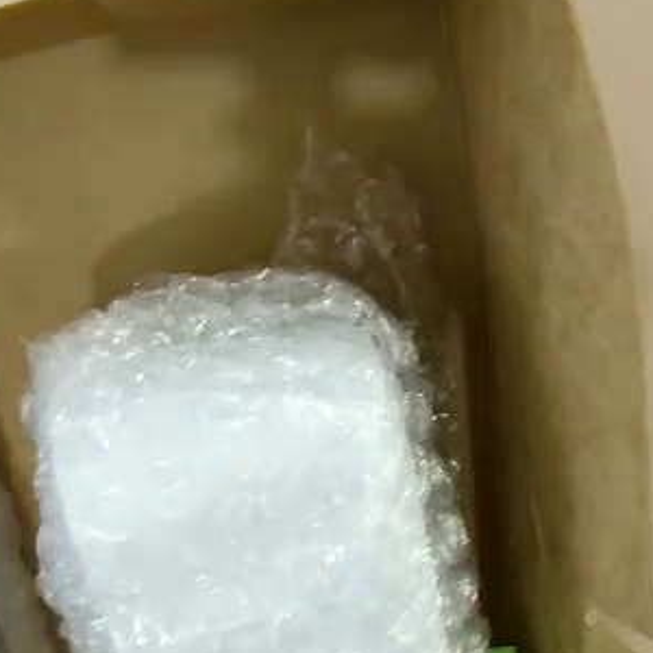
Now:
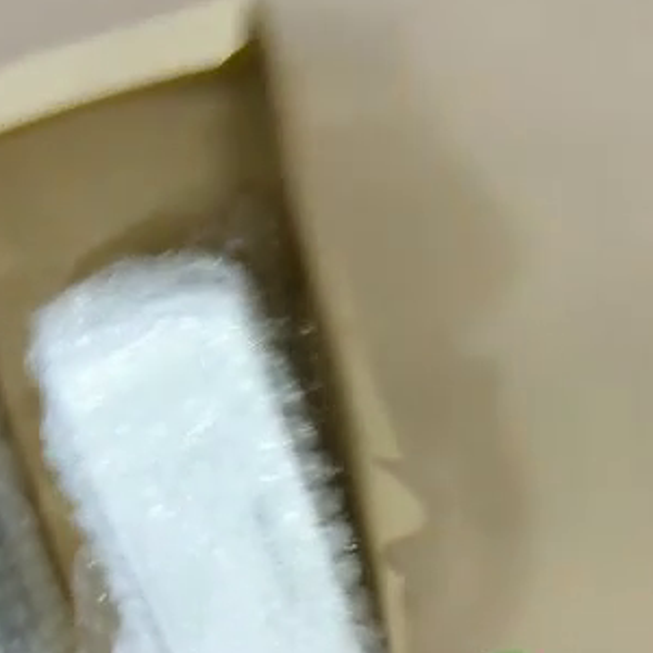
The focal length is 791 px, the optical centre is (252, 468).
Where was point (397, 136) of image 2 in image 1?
[599, 117]
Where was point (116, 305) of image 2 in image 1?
[205, 353]
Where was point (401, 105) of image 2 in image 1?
[609, 76]
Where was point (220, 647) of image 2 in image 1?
out of view
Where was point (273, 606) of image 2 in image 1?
out of view
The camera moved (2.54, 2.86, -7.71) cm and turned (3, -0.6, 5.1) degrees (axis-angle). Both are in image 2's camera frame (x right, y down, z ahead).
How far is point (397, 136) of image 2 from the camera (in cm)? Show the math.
Match in image 1: (599, 117)
Lens distortion: too large to triangulate
Estimated depth ~ 23.0 cm
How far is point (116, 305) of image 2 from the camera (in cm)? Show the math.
Match in image 1: (205, 353)
Lens distortion: small
Without the rotation = (205, 353) rotated by (-3, 0.6, -5.1) degrees = (205, 399)
Shift in y = 399 - 305 = 94 px
Pixels from centre = 399 - 468 = -69 px
Depth = (focal length * move down - pixels from centre * move ahead) / shift = (791 * 2.86 - (-69) * (-7.71)) / 94 = (2262.26 - 531.99) / 94 = 1730.27 / 94 = 18.4 cm
